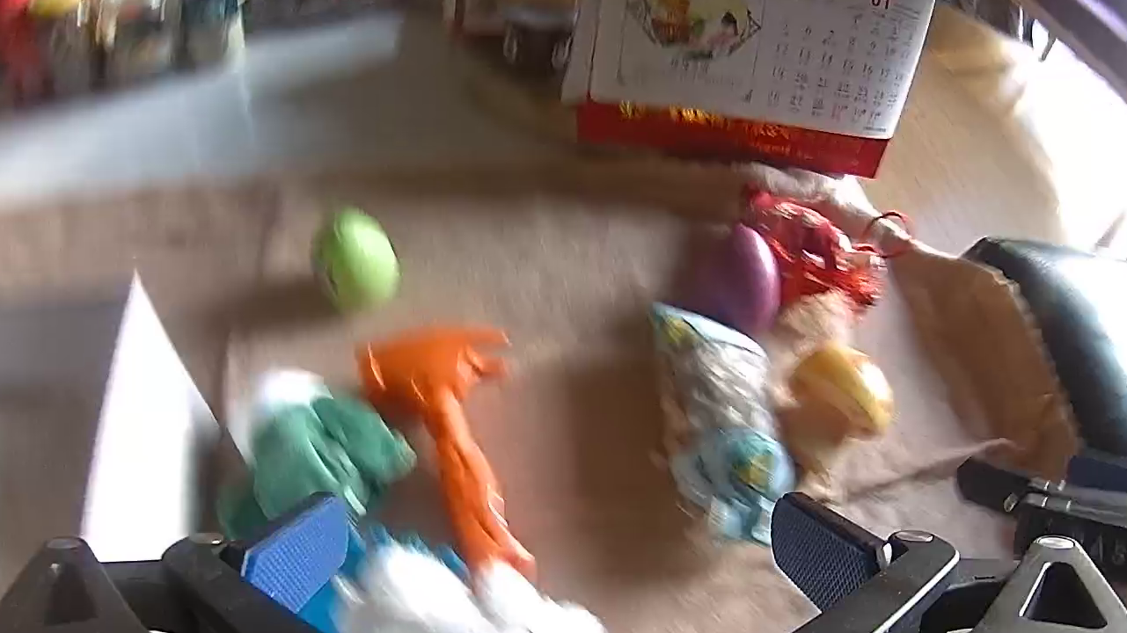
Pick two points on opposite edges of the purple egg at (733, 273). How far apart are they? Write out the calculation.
Real span ~ 4.5 cm
Edges: (702, 260), (779, 294)
Span in the image = sqrt((779 - 702)**2 + (294 - 260)**2) = 84 px
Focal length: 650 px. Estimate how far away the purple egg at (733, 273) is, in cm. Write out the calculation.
Distance from the camera = focal length * real span / span in the image = 650 * 4.5 / 84 = 34.8 cm
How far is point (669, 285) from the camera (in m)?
0.371
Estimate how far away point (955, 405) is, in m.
0.354
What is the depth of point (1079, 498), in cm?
15.9
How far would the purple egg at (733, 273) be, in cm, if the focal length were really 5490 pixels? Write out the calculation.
Distance from the camera = focal length * real span / span in the image = 5490 * 4.5 / 84 = 294.1 cm
